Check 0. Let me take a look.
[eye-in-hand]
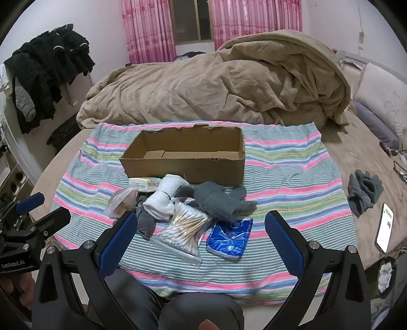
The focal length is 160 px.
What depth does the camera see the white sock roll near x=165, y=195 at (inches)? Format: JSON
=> {"answer_in": 10.2}
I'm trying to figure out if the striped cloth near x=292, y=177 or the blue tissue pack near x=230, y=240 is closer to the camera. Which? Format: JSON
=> {"answer": "blue tissue pack"}
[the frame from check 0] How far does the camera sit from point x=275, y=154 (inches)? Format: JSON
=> {"answer_in": 15.3}
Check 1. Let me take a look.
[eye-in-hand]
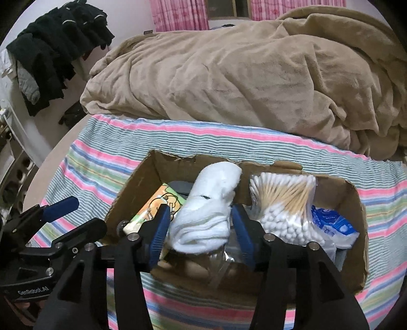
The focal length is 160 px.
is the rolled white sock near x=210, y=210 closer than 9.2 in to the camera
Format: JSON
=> {"answer": true}
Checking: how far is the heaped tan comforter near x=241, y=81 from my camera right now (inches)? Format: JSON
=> {"answer_in": 9.4}
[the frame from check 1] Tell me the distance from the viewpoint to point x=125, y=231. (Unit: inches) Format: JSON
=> {"answer_in": 5.0}
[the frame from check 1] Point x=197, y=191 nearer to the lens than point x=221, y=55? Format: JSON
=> {"answer": true}
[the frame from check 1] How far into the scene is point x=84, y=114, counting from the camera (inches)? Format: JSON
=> {"answer_in": 40.1}
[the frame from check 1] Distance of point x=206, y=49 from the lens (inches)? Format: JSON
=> {"answer_in": 12.7}
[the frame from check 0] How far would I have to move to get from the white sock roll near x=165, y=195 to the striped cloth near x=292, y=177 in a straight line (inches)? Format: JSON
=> {"answer_in": 10.6}
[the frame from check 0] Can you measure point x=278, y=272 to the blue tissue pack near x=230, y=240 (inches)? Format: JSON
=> {"answer_in": 4.1}
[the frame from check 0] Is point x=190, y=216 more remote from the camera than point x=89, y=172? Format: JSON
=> {"answer": false}
